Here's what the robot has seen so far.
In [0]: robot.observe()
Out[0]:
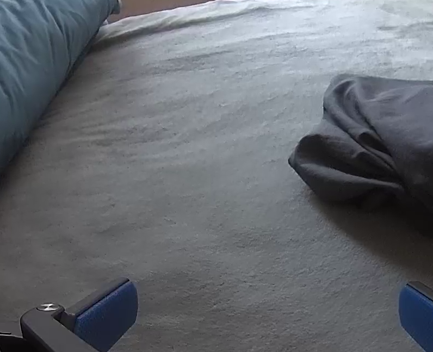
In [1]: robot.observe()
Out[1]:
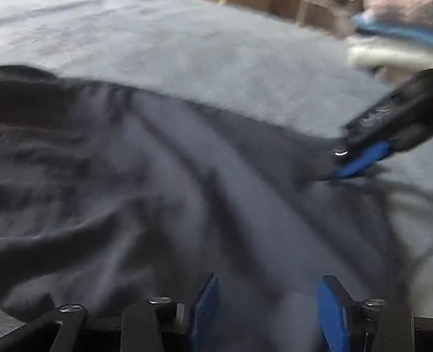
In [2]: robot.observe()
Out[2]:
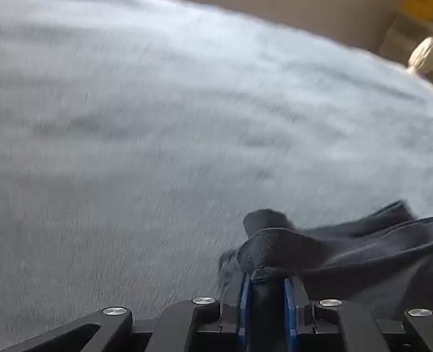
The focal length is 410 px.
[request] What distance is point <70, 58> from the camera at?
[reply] 0.376 m
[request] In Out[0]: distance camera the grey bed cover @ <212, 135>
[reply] 0.447 m
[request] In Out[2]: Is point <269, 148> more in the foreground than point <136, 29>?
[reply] Yes
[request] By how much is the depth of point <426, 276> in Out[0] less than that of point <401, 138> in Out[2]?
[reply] 0.288 m
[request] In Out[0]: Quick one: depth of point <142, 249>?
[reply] 0.333 m
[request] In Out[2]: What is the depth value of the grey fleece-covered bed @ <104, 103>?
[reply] 0.329 m
